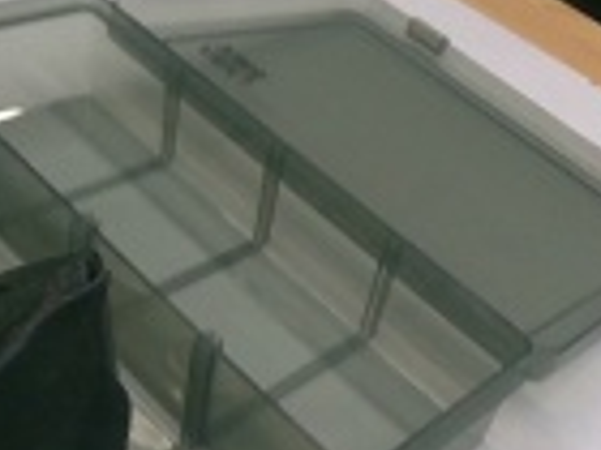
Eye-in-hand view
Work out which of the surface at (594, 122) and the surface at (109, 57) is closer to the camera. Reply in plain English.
The surface at (109, 57), I think.
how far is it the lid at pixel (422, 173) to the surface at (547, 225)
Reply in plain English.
Just about 5.0 cm.
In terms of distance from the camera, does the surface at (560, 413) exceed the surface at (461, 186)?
no
